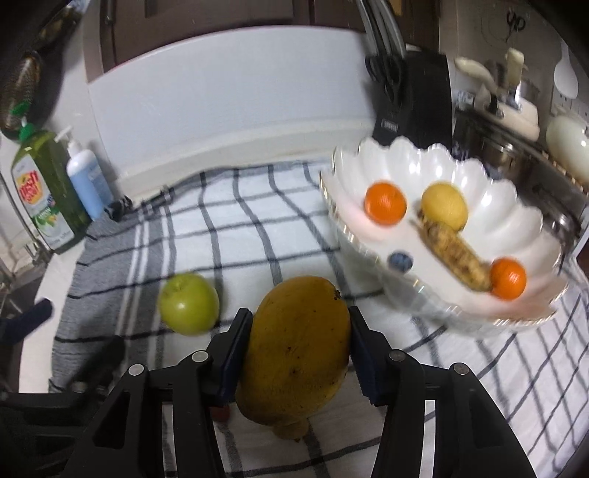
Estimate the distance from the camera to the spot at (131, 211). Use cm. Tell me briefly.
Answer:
Close to 27.6 centimeters.
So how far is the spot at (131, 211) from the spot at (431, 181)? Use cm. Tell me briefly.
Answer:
I get 44.4 centimeters.
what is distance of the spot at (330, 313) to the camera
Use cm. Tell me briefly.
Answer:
The depth is 9.7 centimeters.
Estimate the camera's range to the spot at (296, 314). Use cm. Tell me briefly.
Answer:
About 9.4 centimeters from the camera.
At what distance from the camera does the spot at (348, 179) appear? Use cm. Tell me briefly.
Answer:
That's 23.8 centimeters.
